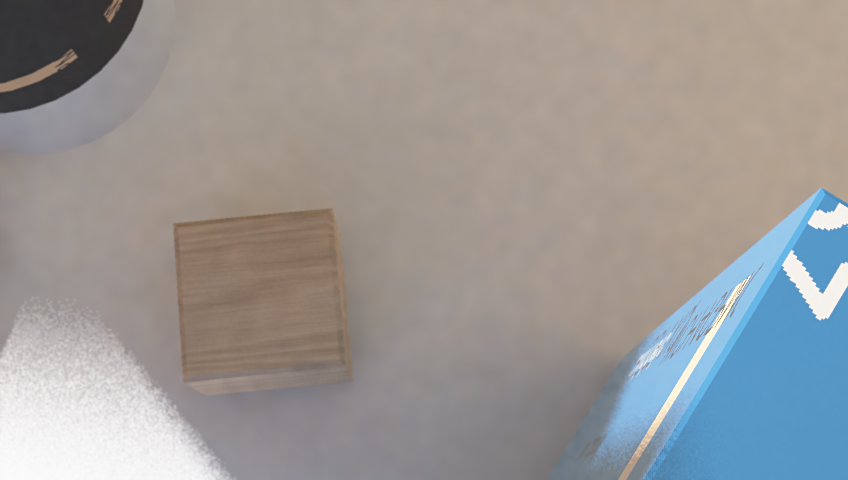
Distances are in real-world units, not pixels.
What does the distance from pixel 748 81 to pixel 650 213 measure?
0.047 m

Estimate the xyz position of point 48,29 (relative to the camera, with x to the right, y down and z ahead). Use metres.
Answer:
(-0.084, -0.047, 0.320)

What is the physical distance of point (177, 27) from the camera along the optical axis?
403 mm

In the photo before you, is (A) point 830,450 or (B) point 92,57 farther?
(B) point 92,57

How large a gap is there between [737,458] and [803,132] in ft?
0.758

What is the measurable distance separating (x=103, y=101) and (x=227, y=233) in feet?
0.183

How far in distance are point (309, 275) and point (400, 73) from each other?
0.078m

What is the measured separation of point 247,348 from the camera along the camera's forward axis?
0.345m

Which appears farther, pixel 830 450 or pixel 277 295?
pixel 277 295

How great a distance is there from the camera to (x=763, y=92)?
39.8cm

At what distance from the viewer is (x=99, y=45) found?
347 millimetres

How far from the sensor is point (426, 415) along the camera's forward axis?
1.250ft

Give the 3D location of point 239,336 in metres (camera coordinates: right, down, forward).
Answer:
(-0.045, 0.023, 0.346)

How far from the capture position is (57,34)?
32.6 cm

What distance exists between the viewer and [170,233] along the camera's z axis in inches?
15.39

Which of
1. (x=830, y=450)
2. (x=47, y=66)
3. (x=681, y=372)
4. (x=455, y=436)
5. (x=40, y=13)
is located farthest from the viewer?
(x=455, y=436)

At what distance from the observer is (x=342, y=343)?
0.346 m
